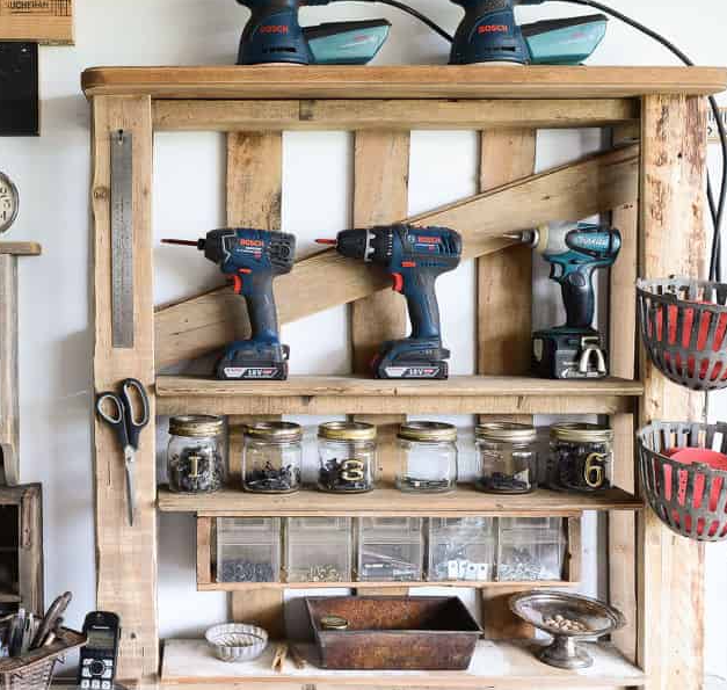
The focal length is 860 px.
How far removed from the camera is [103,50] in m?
2.00

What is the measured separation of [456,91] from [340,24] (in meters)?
0.29

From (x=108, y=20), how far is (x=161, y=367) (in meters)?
0.81

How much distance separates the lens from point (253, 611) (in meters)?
2.05

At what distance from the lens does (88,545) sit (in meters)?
2.05

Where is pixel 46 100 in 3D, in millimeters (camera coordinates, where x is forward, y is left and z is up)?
(1995, 730, 564)

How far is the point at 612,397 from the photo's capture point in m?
1.88

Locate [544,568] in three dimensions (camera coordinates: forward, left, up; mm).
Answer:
(1923, -405, -502)

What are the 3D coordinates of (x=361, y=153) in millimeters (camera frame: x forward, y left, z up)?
(2003, 5, 445)

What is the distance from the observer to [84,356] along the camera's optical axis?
2.03 m

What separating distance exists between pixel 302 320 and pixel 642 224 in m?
0.80

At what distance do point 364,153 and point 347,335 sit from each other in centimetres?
43

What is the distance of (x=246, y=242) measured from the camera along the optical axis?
6.04ft

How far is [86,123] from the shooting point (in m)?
1.99

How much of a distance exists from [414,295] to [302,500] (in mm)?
506

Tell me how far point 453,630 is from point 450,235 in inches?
34.5

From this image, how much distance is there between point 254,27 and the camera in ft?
5.91

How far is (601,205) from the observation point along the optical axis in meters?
2.00
